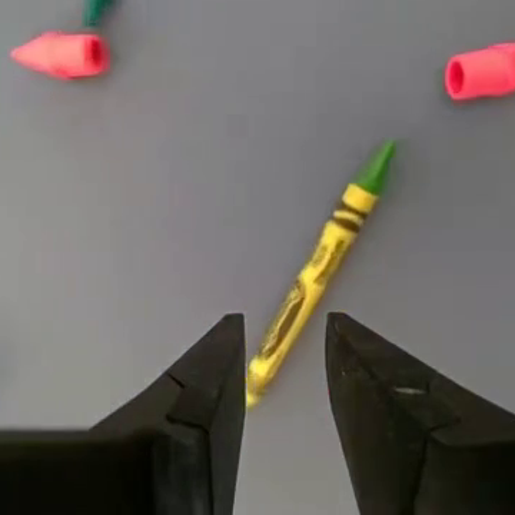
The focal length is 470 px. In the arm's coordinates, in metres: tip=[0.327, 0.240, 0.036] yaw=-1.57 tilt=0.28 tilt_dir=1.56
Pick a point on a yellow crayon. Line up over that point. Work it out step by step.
Yellow crayon: pixel (359, 195)
Going straight down, the gripper lands at: (311, 284)
Error right in the image: about 0.011 m
Error up in the image: about 0.027 m
Image right, in the arm's axes = (cos(yaw), sin(yaw)) = (cos(-1.57), sin(-1.57)) = (0.001, -1.000)
Image up, in the arm's axes = (-sin(yaw), cos(yaw)) = (1.000, 0.001)
Move = error right * image right + error up * image up = 0.011 * (0.001, -1.000) + 0.027 * (1.000, 0.001) = (0.027, -0.011) m
New position = tip + move = (0.327, 0.240) + (0.027, -0.011) = (0.354, 0.229) m
Distance to move = sqrt(0.027^2 + (-0.011)^2) = 0.029 m
Lined up to begin with (within 0.02 m)? 0.029 >= 0.02, so no
